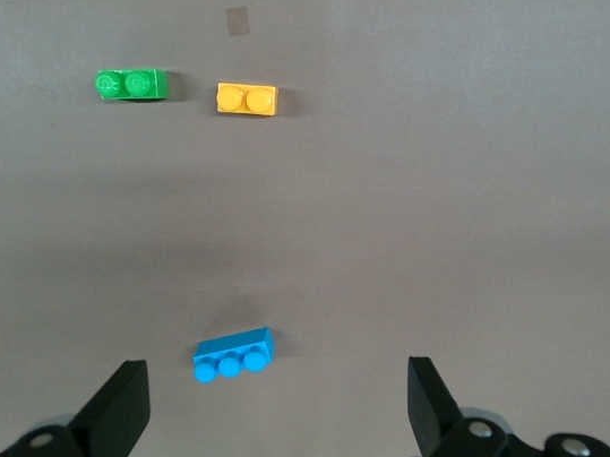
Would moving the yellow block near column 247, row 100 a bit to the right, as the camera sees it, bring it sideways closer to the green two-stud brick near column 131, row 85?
no

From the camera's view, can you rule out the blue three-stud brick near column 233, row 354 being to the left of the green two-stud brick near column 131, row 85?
yes

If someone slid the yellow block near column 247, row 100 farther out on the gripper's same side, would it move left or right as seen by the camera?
left

